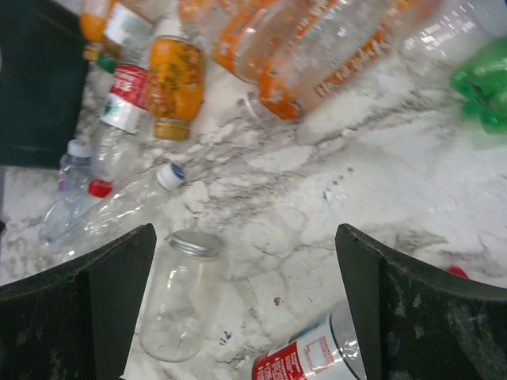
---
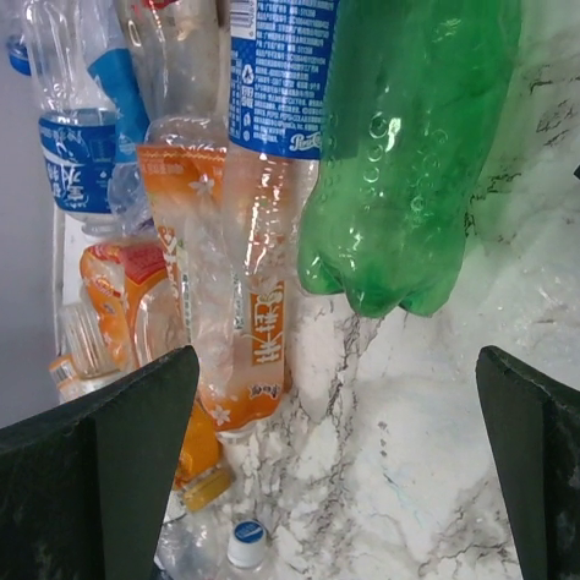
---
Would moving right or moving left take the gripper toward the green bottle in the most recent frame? right
